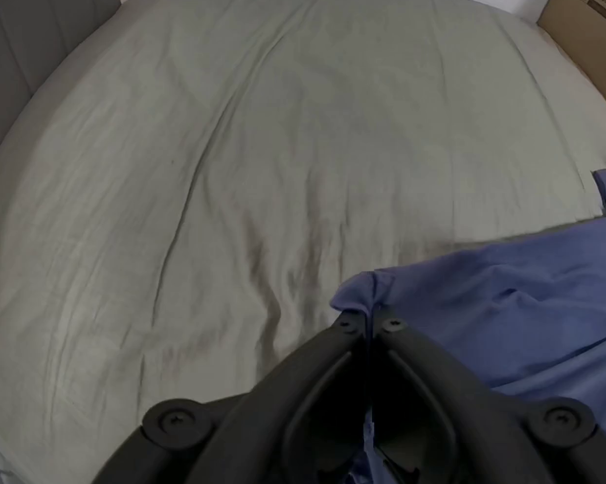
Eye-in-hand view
**Question:** Which of the bed near column 251, row 121 and the spot at pixel column 352, row 189 is at the greater distance from the camera? Use a full sentence.
**Answer:** Between the bed near column 251, row 121 and the spot at pixel column 352, row 189, the more distant from the lens is the bed near column 251, row 121.

**Question:** Say which is nearer to the lens: the spot at pixel column 320, row 352 or the spot at pixel column 444, row 91. Use a full sentence.
**Answer:** Between the spot at pixel column 320, row 352 and the spot at pixel column 444, row 91, the one closer to the camera is the spot at pixel column 320, row 352.

**Question:** What's the distance from my viewpoint to the spot at pixel column 189, row 341 in cm? A rough figure will do. Use a full sentence.
**Answer:** The distance from the camera to the spot at pixel column 189, row 341 is 21 cm.

**Question:** Is distance camera to the spot at pixel column 160, row 58 smaller than 90 cm?
**Answer:** yes

**Question:** Estimate the camera's range to the spot at pixel column 436, row 52. [cm] A rough figure will do. Use a full sentence.
**Answer:** The spot at pixel column 436, row 52 lies at roughly 36 cm from the camera.

**Question:** I'd like to know the distance between the bed near column 251, row 121 and the spot at pixel column 189, row 341. [cm] A rough figure will do. Use a full sentence.
**Answer:** The direct distance between the bed near column 251, row 121 and the spot at pixel column 189, row 341 works out to 23 cm.

**Question:** Estimate how far from the lens the spot at pixel column 307, row 370 is. [cm] A rough figure will do. Use a full sentence.
**Answer:** Looking through the camera, the spot at pixel column 307, row 370 is about 8 cm away.

